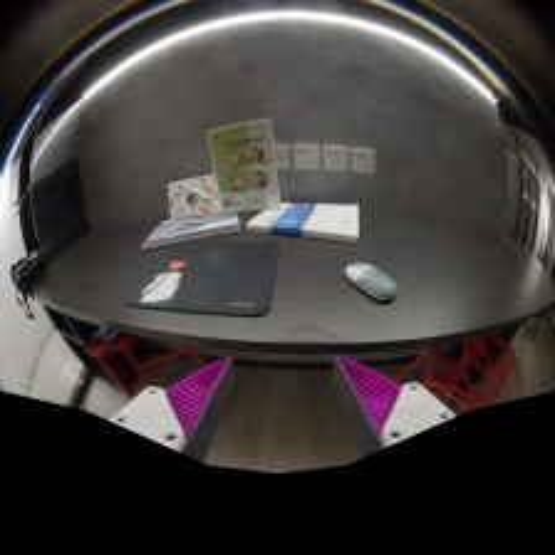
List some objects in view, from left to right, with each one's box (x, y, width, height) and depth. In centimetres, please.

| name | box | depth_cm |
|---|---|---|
| red metal chair | [89, 334, 119, 65] | 54.2 |
| black mouse pad | [126, 243, 154, 72] | 39.7 |
| gray book | [141, 213, 99, 37] | 63.3 |
| white patterned card | [168, 173, 53, 48] | 73.1 |
| green menu sign | [208, 119, 72, 94] | 61.1 |
| white and blue book | [245, 203, 114, 40] | 57.2 |
| white wall socket | [275, 144, 15, 24] | 65.7 |
| white wall socket | [292, 144, 28, 24] | 65.9 |
| white wall socket | [322, 146, 27, 25] | 65.3 |
| computer mouse | [344, 263, 55, 39] | 34.5 |
| white wall socket | [352, 149, 25, 24] | 64.2 |

